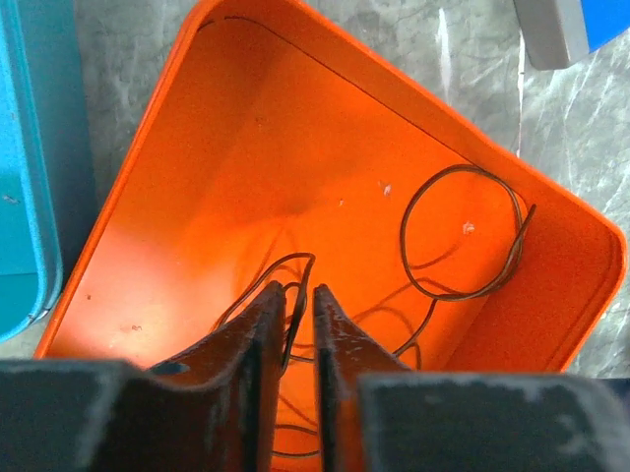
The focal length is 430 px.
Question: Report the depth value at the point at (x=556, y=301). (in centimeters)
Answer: 18.9

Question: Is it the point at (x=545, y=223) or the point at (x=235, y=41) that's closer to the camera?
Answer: point at (x=235, y=41)

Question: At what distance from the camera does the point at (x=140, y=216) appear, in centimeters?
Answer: 16.5

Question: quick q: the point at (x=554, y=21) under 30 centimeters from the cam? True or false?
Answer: true

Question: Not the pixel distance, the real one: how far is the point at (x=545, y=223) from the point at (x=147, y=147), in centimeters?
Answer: 18.2

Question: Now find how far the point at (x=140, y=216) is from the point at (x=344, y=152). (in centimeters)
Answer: 8.6

